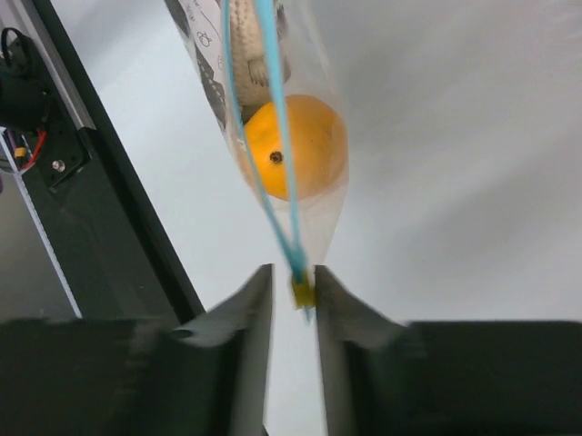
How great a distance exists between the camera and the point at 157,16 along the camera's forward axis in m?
0.374

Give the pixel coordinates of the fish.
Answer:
[255, 36]

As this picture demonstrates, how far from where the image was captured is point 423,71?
0.973 feet

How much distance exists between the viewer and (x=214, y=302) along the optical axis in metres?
0.376

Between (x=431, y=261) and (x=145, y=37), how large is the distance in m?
0.372

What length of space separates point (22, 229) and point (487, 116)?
21.60 inches

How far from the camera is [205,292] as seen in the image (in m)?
0.378

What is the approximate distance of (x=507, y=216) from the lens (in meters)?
0.283

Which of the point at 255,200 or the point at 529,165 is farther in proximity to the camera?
the point at 255,200

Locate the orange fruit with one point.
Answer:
(296, 145)

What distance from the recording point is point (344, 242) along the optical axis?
32.8cm

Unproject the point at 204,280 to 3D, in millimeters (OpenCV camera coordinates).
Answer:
(-97, 64, 378)

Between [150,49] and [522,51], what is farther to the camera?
[150,49]

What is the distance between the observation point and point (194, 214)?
14.82 inches

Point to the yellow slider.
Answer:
(302, 290)

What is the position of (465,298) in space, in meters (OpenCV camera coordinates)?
(0.143, 0.066, 0.298)

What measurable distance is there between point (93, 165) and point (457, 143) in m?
0.387

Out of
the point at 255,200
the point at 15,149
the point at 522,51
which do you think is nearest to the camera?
the point at 522,51

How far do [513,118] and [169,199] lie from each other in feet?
1.089

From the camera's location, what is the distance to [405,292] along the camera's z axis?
1.028ft
